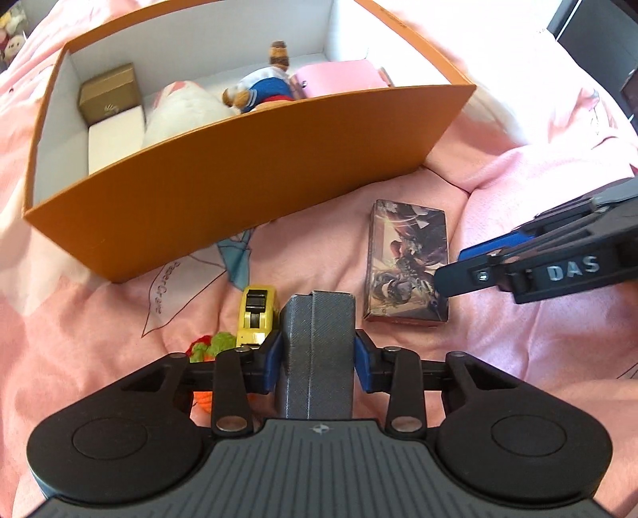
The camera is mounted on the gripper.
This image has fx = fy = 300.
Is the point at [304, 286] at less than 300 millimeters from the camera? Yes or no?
Yes.
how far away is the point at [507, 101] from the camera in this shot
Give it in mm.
Approximately 214 millimeters.
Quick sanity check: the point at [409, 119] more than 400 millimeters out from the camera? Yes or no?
No.
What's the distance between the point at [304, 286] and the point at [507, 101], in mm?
Approximately 261 millimeters.
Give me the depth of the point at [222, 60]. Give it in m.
Approximately 0.27 meters.
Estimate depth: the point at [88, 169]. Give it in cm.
Approximately 19 centimeters.
